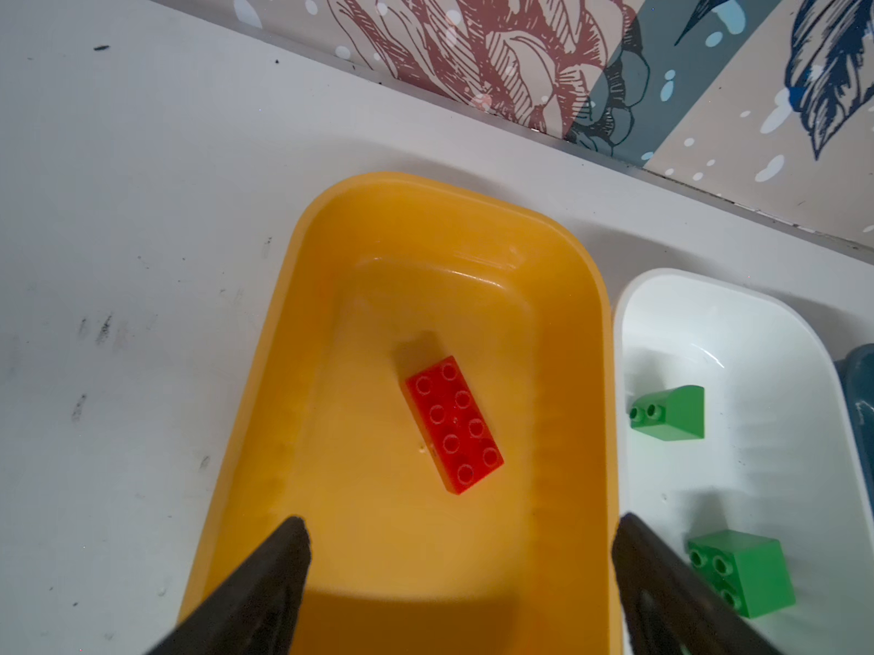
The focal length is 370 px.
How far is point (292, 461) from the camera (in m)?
0.192
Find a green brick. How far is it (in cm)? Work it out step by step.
Location: (667, 413)
Endpoints: (667, 390), (667, 440)
Apparent size = 440 - 390 = 50 px
Real size ≈ 3.3 cm
Distance from the camera = focal length × real size / apparent size = 370 × 3.3 / 50 = 24.4 cm
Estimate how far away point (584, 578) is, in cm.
17.0
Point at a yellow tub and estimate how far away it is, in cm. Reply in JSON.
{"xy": [426, 272], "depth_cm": 24.2}
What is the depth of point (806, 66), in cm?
28.0
